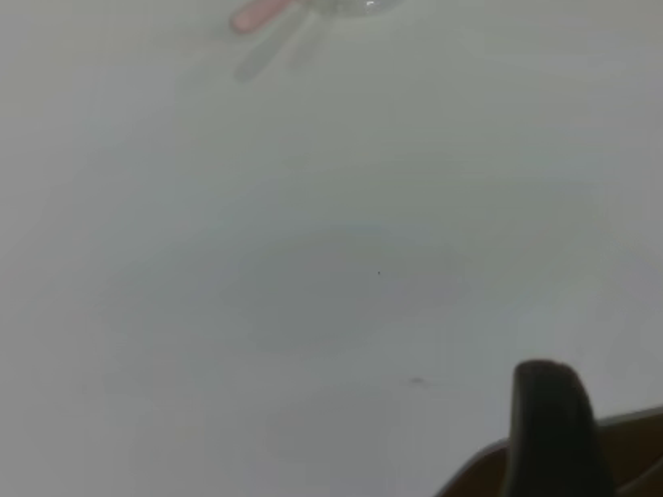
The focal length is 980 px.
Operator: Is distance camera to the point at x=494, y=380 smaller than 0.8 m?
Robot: Yes.
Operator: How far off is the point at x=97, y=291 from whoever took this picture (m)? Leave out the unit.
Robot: 0.512
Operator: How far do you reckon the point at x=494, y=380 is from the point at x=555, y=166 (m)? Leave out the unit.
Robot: 0.123
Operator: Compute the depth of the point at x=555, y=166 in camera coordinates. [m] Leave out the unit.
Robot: 0.520
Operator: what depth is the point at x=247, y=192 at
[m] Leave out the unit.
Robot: 0.528
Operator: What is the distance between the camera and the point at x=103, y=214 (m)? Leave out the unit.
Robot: 0.529
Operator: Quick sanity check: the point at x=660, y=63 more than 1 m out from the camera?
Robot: No.
